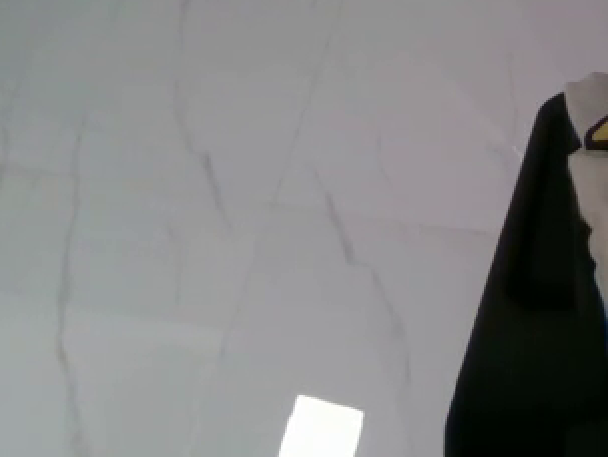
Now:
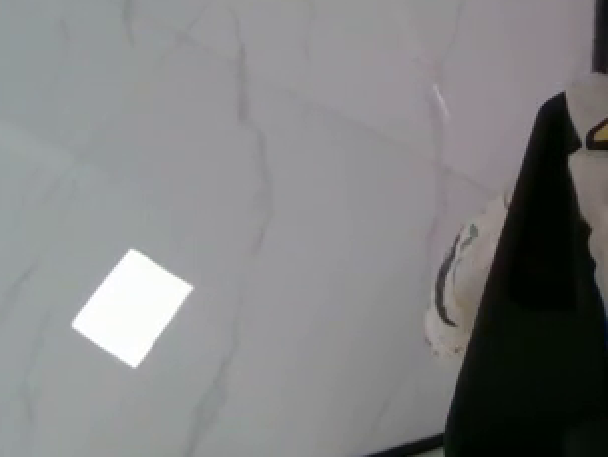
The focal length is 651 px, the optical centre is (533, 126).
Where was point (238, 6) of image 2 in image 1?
[312, 155]
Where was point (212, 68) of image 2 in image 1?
[309, 222]
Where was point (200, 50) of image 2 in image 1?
[293, 209]
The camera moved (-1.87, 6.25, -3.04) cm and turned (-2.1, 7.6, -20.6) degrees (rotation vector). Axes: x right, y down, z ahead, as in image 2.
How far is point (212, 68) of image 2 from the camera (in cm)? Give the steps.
In image 1: (309, 222)
Lens distortion: small
With the camera's turn undone = (309, 222) rotated by (2.1, -7.6, 20.6) degrees = (193, 98)
Shift in y = 98 - 68 = 30 px
Pixels from centre = 98 - 126 = -28 px
Depth = (focal length * move down - pixels from centre * move ahead) / shift = (651 * 6.25 - (-28) * (-3.04)) / 30 = (4068.75 - 85.12) / 30 = 3983.63 / 30 = 132.8 cm
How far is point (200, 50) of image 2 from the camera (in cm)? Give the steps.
In image 1: (293, 209)
Lens distortion: small
With the camera's turn undone = (293, 209) rotated by (2.1, -7.6, 20.6) degrees = (181, 79)
Shift in y = 79 - 50 = 29 px
Pixels from centre = 79 - 126 = -47 px
Depth = (focal length * move down - pixels from centre * move ahead) / shift = (651 * 6.25 - (-47) * (-3.04)) / 29 = (4068.75 - 142.88) / 29 = 3925.87 / 29 = 135.4 cm
